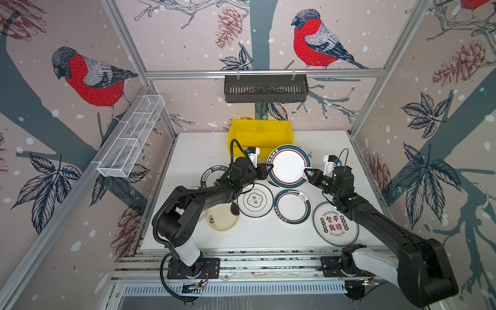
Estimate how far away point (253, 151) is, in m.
0.807
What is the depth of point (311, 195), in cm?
94.2
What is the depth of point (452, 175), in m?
0.626
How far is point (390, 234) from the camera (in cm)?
47.7
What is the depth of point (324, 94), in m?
1.092
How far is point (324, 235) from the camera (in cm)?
82.2
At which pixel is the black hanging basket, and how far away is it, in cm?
(257, 88), 109.7 cm
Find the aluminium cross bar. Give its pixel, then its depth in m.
(353, 72), 0.953 m
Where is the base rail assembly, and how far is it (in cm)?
(242, 274), 73.1 cm
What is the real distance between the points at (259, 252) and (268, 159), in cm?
40.1
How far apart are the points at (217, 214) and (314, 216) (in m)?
0.456
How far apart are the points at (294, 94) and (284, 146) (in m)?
0.292
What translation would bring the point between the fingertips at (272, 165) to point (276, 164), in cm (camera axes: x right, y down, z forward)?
1.8, -0.5, 0.2
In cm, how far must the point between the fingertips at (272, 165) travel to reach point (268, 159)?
3.8
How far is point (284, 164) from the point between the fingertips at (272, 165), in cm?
5.5
